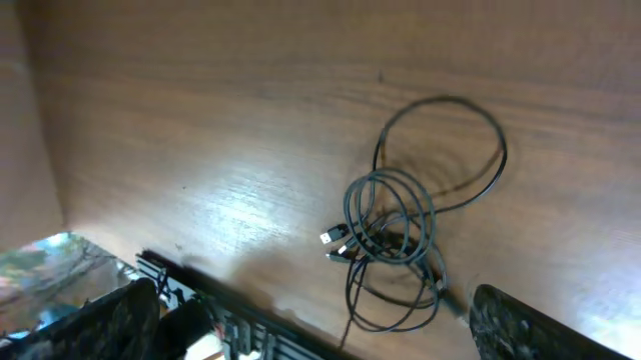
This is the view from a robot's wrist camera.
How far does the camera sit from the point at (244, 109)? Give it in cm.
Maybe 41.1 cm.
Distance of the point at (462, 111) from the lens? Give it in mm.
283 mm from the camera.
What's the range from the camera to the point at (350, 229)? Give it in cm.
It's about 36.6 cm away.
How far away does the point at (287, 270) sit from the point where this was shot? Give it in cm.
Close to 44.3 cm.
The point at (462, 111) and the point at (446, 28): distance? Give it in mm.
I get 71 mm.
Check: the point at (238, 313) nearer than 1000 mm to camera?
Yep
